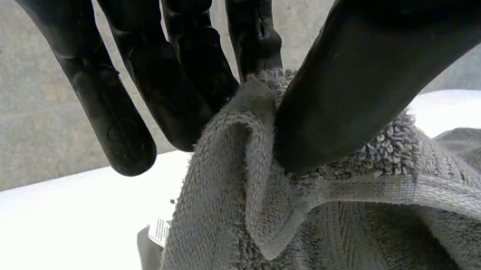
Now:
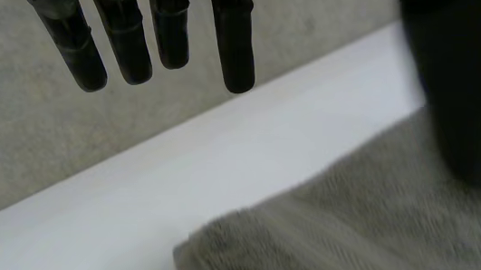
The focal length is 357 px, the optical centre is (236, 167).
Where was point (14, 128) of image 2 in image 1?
[24, 121]
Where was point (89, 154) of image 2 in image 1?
[85, 160]
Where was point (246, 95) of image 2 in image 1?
hidden
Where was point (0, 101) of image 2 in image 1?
[17, 95]
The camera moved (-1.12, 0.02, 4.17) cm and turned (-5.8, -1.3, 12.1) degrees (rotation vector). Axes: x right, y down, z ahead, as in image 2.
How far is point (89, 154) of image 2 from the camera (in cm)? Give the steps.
Match in image 1: (85, 160)
Lens distortion: small
Without the rotation = (85, 160) rotated by (5.8, 1.3, -12.1) degrees = (92, 155)
Disparity in x = 92 − 89 = 3 px, too small to triangulate
Depth by eye ≈ 60.3 cm
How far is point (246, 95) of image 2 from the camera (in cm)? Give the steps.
Match in image 1: hidden, so can't triangulate
Depth by eye ≈ 68.8 cm
